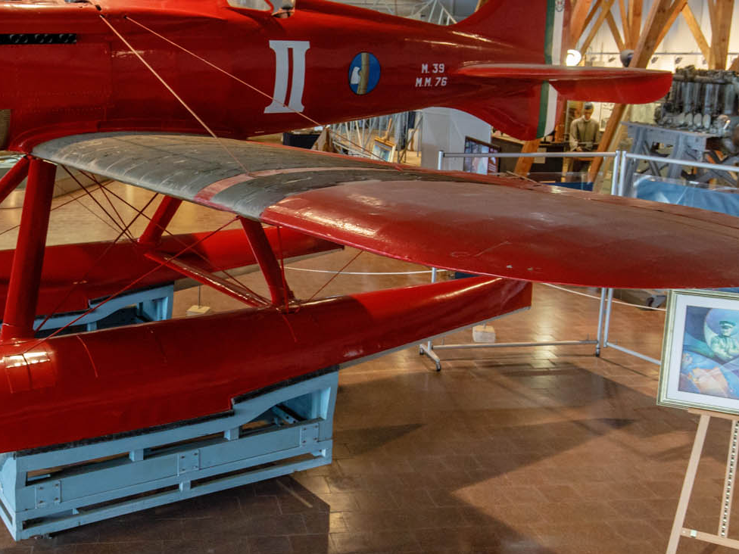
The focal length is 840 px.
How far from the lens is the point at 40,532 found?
4.19 meters

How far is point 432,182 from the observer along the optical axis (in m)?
3.72

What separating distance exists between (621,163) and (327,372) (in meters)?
4.30

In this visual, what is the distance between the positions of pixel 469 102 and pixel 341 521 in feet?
13.7

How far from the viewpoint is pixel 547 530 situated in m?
4.97

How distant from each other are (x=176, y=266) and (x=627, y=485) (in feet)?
10.7

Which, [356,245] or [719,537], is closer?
[356,245]

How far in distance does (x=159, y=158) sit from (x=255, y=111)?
1.95 metres

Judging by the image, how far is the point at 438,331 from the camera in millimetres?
6232

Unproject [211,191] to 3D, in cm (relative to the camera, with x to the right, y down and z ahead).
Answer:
(-68, -37, 357)

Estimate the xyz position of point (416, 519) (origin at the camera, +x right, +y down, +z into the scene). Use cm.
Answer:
(26, 140, 497)

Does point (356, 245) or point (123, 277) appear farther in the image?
point (123, 277)

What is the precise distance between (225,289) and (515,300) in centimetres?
240

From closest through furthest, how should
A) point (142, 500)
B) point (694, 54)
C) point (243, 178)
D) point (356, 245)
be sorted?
point (356, 245)
point (243, 178)
point (142, 500)
point (694, 54)

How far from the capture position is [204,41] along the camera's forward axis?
18.6ft

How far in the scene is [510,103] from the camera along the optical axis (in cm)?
798

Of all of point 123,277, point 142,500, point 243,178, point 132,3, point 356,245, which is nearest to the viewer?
point 356,245

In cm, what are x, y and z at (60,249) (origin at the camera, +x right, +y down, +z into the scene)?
(-254, -23, 665)

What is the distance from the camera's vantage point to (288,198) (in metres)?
3.33

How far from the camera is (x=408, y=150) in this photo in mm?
16689

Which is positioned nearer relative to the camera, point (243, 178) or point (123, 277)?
point (243, 178)

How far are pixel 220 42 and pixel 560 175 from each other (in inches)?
337

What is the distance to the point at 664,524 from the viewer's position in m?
5.20
